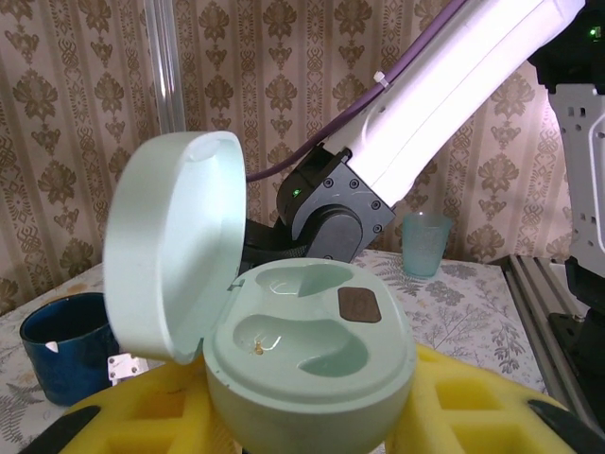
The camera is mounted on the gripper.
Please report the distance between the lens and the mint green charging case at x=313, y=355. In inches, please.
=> 2.7
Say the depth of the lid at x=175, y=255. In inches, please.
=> 2.8
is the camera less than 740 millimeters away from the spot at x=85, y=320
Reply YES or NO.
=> YES
